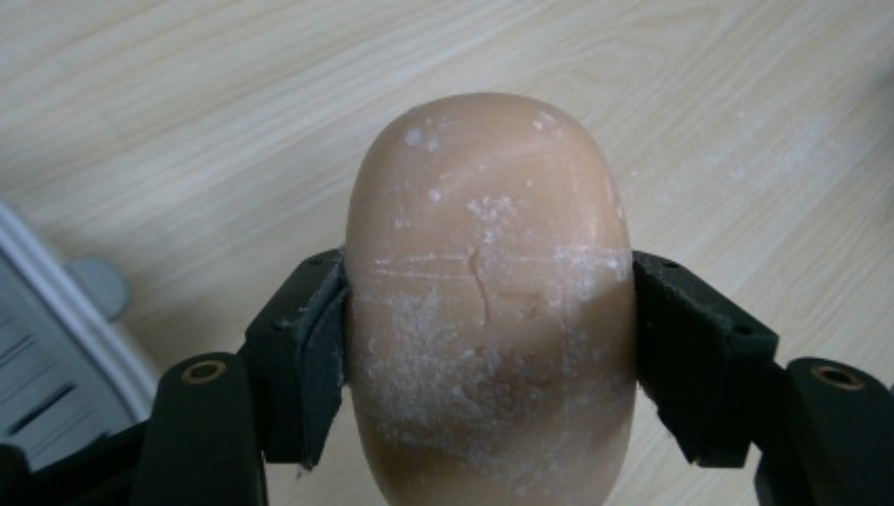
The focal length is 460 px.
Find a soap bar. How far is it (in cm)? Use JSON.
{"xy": [492, 325], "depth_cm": 7.8}
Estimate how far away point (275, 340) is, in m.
0.068
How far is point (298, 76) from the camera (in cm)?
19.8
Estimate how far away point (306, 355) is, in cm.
7.1
